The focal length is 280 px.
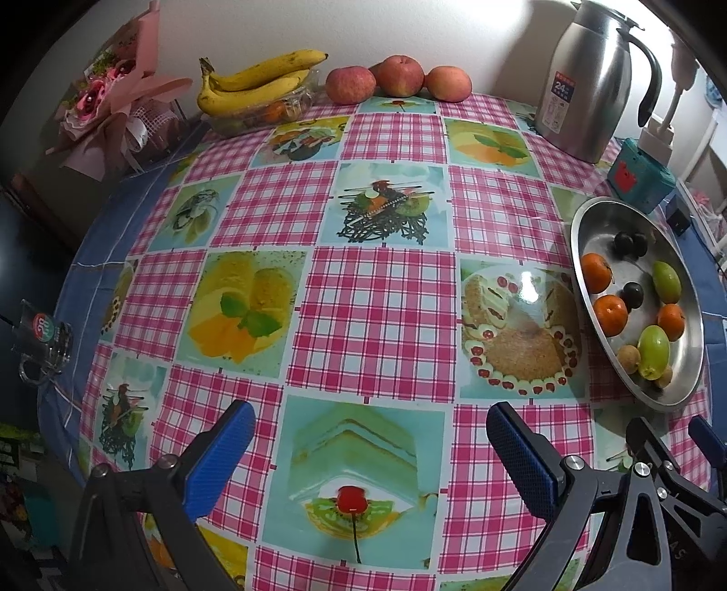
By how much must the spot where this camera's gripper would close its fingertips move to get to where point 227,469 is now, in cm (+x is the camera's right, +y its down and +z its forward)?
(-4.9, 1.7, -5.3)

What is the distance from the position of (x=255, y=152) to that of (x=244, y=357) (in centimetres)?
28.1

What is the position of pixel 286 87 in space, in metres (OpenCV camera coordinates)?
(-0.121, -0.341, 0.289)

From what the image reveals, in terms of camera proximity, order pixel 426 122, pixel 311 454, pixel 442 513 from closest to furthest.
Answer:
pixel 442 513 → pixel 311 454 → pixel 426 122

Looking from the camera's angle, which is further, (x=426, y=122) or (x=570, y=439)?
(x=426, y=122)

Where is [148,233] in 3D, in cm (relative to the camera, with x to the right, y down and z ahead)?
(-30.4, -12.0, 28.4)

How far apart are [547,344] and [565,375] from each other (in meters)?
0.03

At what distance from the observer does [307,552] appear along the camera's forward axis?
14.4 cm

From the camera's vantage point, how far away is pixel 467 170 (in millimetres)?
264

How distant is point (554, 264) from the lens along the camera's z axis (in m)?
0.21

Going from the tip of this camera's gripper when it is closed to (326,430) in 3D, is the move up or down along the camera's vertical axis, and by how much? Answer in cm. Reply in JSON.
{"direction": "down", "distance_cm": 4.2}

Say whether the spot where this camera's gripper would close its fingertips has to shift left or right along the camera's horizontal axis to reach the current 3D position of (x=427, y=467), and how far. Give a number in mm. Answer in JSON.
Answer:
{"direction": "right", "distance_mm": 40}

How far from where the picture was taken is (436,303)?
0.694ft

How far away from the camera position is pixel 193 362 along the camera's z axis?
0.21m

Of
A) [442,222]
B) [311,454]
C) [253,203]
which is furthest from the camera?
[253,203]

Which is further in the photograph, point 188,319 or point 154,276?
point 154,276

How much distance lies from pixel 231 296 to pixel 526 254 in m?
0.27

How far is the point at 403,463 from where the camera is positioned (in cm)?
16.8

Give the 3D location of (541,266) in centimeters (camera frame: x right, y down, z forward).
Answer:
(15.6, -4.9, 21.4)

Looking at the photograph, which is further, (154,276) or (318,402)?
(154,276)

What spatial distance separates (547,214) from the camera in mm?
235

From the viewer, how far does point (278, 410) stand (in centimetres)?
19.0

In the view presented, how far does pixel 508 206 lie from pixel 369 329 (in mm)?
190

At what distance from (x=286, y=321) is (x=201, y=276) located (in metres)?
0.12

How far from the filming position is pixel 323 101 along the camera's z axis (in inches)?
14.15

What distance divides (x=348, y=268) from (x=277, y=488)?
7.16 inches

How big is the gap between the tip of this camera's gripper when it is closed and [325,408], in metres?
0.07
